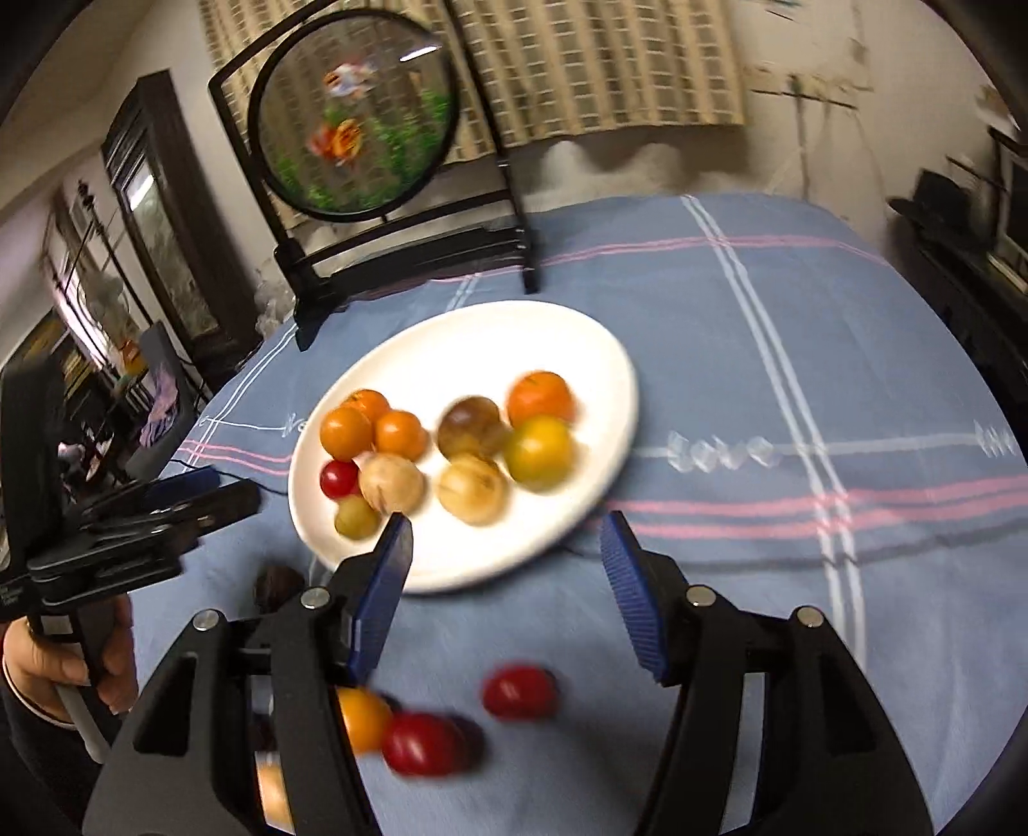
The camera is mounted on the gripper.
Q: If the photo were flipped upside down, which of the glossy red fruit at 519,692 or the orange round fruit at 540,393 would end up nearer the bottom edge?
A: The orange round fruit
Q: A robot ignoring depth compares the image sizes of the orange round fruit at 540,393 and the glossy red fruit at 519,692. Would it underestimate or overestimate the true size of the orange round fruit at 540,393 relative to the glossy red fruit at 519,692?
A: Underestimate
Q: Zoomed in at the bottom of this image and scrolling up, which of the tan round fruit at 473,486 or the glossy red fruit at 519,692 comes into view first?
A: The glossy red fruit
